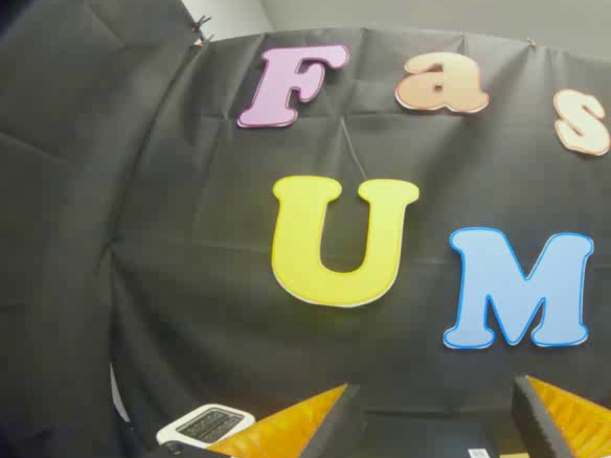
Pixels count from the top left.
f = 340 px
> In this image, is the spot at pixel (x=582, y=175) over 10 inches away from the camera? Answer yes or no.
yes
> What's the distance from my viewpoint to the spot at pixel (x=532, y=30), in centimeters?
148.0 centimeters
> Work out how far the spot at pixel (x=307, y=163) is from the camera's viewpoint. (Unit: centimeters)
82.0 centimeters
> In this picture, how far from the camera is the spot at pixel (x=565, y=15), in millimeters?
1216 millimeters
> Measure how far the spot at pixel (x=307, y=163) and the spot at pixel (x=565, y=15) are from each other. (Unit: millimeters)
2070 millimeters
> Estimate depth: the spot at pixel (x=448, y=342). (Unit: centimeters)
62.0 centimeters
